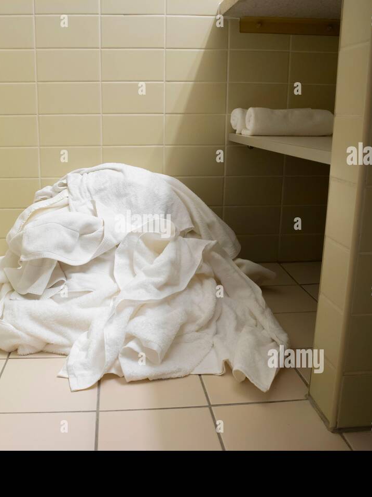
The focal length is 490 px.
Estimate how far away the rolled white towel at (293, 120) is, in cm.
179.1
